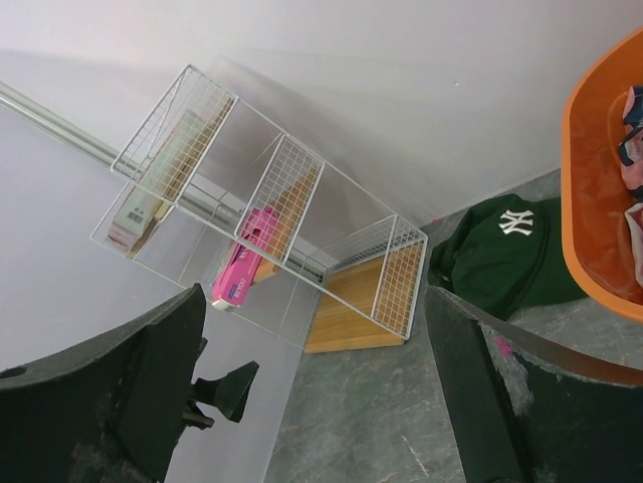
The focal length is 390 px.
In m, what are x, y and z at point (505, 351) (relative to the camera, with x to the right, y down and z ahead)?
(0.042, 0.025, 0.088)

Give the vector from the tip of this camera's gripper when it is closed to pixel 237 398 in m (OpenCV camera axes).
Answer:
(-0.105, 0.182, 0.358)

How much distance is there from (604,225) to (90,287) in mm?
805

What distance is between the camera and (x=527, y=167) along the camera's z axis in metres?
0.572

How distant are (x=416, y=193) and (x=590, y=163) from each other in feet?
1.137

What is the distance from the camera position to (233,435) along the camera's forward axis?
2.628ft

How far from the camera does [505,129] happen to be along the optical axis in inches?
20.89

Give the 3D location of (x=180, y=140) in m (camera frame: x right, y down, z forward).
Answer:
(-0.197, -0.144, 0.553)

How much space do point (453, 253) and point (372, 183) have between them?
19.9 centimetres

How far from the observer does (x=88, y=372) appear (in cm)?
7.4

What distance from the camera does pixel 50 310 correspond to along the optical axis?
2.297 feet

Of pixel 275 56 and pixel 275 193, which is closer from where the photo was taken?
pixel 275 56

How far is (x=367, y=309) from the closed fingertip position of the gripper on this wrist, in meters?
0.599

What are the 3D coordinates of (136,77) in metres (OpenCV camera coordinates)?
(-0.304, -0.272, 0.644)

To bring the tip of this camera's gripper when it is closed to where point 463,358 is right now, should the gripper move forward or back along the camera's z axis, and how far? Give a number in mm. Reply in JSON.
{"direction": "back", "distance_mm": 37}

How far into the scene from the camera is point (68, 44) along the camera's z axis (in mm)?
625

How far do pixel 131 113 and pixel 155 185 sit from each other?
0.292 meters

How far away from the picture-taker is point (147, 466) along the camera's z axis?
0.323 ft

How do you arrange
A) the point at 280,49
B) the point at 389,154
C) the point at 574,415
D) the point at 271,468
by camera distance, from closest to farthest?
the point at 574,415 < the point at 280,49 < the point at 389,154 < the point at 271,468

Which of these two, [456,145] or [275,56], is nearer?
[275,56]

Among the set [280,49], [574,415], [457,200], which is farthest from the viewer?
[457,200]

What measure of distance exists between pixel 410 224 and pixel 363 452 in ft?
1.275

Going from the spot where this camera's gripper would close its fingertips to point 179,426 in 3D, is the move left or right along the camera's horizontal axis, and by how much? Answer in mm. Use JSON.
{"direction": "left", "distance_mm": 42}

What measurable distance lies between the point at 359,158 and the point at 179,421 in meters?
0.580

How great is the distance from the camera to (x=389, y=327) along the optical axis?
624 mm

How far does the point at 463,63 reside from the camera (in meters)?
0.472

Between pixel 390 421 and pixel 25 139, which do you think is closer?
pixel 390 421
